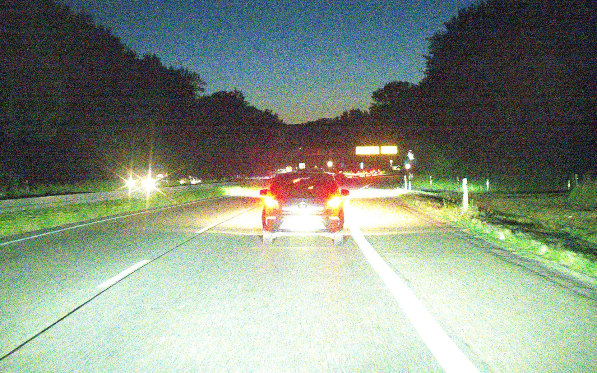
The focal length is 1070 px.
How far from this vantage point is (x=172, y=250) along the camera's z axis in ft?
66.5

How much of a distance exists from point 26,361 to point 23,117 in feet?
231

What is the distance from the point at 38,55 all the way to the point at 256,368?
230 ft

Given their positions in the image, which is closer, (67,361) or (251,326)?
(67,361)

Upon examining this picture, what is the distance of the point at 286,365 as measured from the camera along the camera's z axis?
8535 millimetres

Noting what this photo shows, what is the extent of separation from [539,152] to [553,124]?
16.5 ft

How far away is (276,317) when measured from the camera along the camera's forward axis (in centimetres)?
1128

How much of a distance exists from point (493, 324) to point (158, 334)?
341 centimetres

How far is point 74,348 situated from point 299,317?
2.85 meters

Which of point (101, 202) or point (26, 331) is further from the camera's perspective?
point (101, 202)

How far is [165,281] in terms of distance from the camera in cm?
1474

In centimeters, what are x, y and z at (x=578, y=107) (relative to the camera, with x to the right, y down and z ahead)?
(1911, -507, 7225)

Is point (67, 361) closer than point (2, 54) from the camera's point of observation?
Yes

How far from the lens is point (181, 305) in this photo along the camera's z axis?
483 inches

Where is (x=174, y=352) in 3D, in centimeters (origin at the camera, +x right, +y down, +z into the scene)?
(-105, 145, 918)

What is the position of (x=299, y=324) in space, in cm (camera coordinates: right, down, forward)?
(3, 143, 1082)

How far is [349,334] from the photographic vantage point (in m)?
10.3

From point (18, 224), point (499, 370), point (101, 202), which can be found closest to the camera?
point (499, 370)

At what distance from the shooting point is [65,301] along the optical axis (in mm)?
12441

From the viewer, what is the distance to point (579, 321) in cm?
1107

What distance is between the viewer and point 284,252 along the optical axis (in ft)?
65.8

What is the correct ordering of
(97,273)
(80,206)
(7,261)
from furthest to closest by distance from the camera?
(80,206)
(7,261)
(97,273)

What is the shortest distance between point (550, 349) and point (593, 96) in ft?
203
